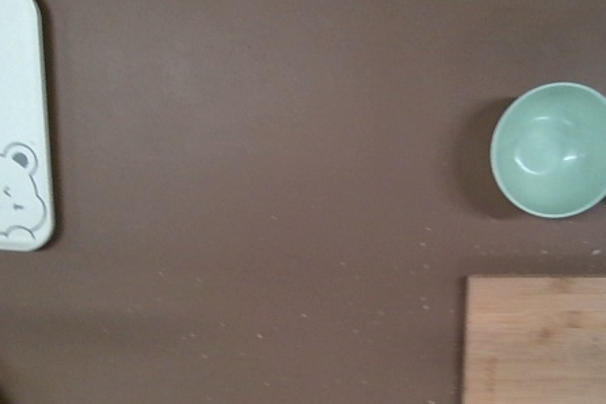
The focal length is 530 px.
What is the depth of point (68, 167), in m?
0.545
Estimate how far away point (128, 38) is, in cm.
51.5
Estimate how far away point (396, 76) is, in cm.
51.2
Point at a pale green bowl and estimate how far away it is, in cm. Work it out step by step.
Location: (560, 141)
Endpoints: (558, 83), (558, 217)
Span in pixels = 217 - 83 = 134 px
True span ≈ 12.0 cm
Depth = focal length * true span / span in pixels = 530 * 12.0 / 134 = 47.5 cm
